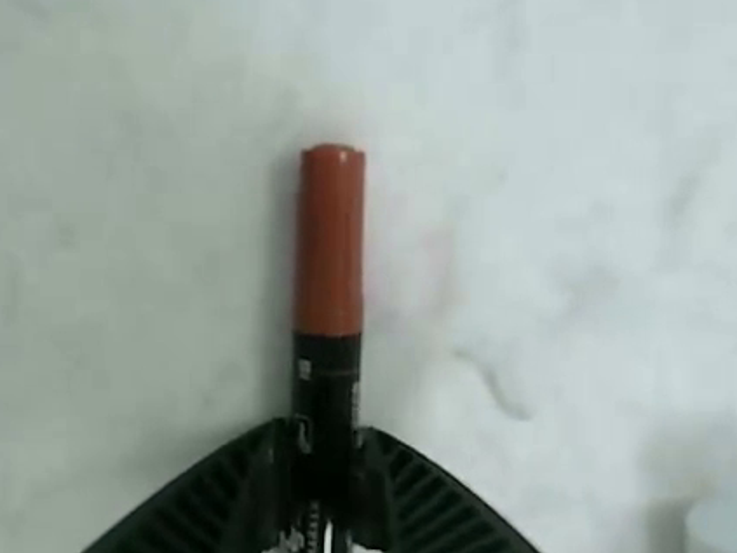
Could you work out the distance between point 553,435 and the pen seen at 333,246? Reply in plain English.
roughly 51 millimetres
Judge whether the pen seen at 333,246 lies more than 200 millimetres away from the camera.
Nope.
depth of point 439,13
Reply in plain English.
121 millimetres or so.
What's the depth to point 553,435? Reply in plain English.
Estimated at 136 millimetres.
Point 469,304 to point 450,44, how far? Reply in plain English.
That's roughly 41 millimetres.
What's the 3D distance point 420,274 to point 547,286? Reply in plain English.
approx 21 millimetres
